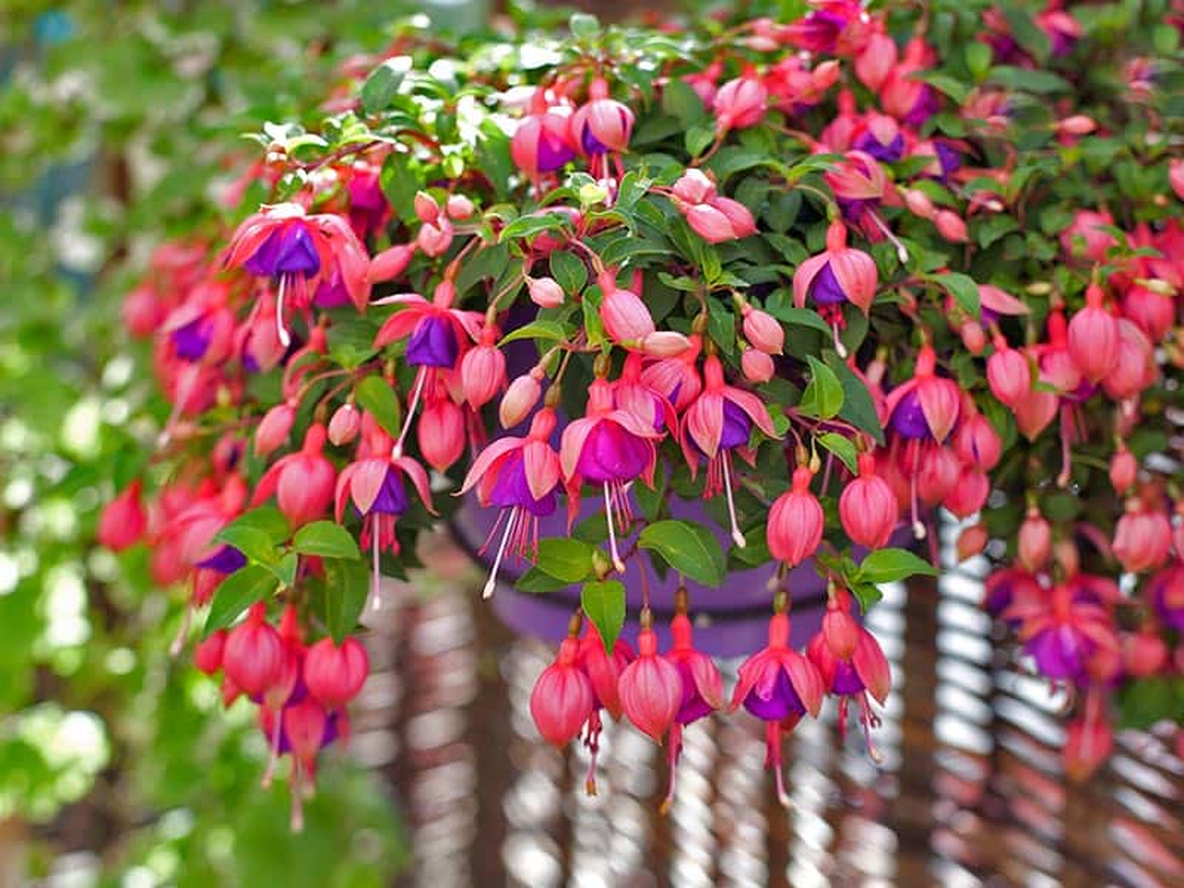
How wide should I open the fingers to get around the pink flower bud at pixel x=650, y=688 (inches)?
1.1

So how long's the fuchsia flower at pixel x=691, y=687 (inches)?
4.1

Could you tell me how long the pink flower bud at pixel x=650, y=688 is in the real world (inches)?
2.0

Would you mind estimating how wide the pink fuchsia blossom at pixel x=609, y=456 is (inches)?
1.7

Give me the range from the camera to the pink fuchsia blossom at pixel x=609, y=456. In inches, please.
33.3

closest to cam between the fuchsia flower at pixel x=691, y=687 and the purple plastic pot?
fuchsia flower

